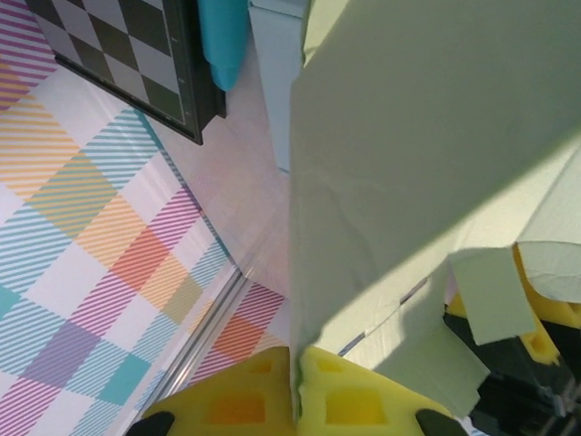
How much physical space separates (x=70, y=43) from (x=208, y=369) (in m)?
0.687

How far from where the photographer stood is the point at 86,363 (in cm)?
61.0

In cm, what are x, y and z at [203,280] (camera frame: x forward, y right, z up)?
(81.4, -18.3, -13.1)

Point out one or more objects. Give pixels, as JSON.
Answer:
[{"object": "box", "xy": [420, 131]}]

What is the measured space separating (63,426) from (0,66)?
547mm

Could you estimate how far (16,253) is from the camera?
450mm

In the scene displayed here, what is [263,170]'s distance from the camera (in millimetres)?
441

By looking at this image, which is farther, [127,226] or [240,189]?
[127,226]

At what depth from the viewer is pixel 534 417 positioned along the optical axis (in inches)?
8.26

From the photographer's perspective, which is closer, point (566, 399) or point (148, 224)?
point (566, 399)

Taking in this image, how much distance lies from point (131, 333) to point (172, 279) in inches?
4.53

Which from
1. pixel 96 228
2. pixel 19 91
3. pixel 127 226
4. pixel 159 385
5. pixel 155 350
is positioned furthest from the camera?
pixel 159 385

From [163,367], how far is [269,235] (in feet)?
1.382

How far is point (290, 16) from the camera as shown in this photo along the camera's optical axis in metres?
0.206

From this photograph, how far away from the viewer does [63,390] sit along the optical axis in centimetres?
58.7

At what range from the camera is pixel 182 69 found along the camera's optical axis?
0.295 metres

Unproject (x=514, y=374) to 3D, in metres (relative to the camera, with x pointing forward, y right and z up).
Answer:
(0.209, 0.121, -0.085)

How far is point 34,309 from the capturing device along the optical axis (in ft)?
1.626
